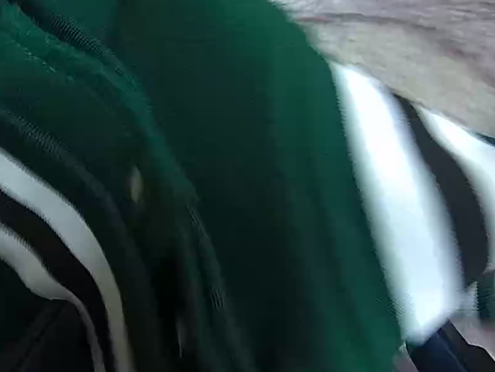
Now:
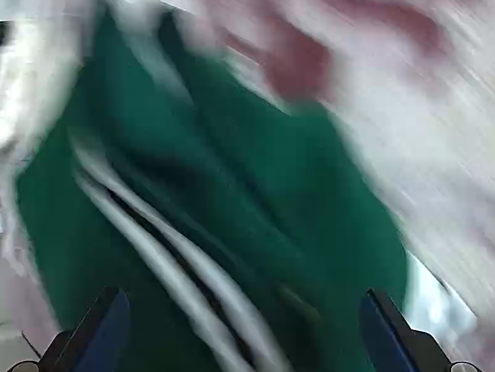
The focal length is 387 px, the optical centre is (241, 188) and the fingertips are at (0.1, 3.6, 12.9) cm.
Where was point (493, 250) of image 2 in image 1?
[448, 46]
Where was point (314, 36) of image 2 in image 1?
out of view
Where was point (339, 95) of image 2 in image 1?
out of view
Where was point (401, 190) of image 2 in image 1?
out of view
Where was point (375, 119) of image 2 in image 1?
out of view
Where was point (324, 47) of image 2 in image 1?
out of view
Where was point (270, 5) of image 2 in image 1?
out of view
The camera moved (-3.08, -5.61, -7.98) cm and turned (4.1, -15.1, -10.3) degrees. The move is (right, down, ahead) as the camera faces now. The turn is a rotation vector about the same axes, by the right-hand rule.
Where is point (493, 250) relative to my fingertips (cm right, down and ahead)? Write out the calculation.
Match in image 1: (448, 46)
Lens distortion: too large to triangulate
Depth ≈ 16.8 cm
Right of the camera ≈ 13.1 cm
Down from the camera ≈ 3.2 cm
Offset = (right, down, depth) - fingertips = (13.1, 3.2, 16.8) - (0.1, 3.6, 12.9) = (13.0, -0.4, 3.9) cm
Is that point where the fingertips would close? no
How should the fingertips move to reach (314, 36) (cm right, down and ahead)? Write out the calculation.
Match in image 1: out of view, so can't triangulate
Depth ≈ 23.4 cm
Right of the camera ≈ 4.7 cm
Down from the camera ≈ -9.8 cm
Offset = (right, down, depth) - fingertips = (4.7, -9.8, 23.4) - (0.1, 3.6, 12.9) = (4.6, -13.4, 10.5) cm
Is that point where the fingertips would close? no
